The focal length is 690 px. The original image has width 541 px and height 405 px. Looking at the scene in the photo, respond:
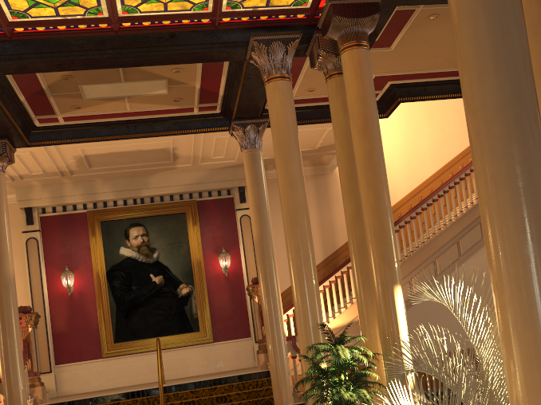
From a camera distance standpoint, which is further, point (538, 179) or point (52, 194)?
point (52, 194)

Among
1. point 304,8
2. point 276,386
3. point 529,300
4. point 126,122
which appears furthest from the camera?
point 126,122

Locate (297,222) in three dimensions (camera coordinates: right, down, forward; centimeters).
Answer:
(35, 26, 883)

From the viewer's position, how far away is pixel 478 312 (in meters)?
3.63

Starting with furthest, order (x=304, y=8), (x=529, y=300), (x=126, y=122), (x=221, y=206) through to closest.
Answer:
(x=221, y=206)
(x=126, y=122)
(x=304, y=8)
(x=529, y=300)

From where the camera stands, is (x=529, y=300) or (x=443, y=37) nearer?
(x=529, y=300)

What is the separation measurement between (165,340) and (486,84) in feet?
45.1

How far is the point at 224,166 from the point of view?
54.7ft

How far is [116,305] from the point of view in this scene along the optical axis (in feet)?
53.1

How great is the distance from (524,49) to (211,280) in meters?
13.7

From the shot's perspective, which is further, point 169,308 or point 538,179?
point 169,308

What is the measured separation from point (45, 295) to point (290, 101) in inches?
364

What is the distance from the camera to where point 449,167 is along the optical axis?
18298 mm

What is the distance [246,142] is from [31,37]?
424cm

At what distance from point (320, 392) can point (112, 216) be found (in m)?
10.1

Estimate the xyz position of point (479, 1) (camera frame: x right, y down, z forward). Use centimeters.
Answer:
(99, -95, 341)

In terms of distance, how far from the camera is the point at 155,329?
1617cm

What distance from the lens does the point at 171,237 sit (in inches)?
658

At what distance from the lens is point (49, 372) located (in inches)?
613

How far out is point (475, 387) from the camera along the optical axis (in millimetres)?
3574

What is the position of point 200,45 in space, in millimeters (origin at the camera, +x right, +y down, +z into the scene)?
(-917, -2021, 9430)

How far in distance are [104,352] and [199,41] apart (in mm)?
8952

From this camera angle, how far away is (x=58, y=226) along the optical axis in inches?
648
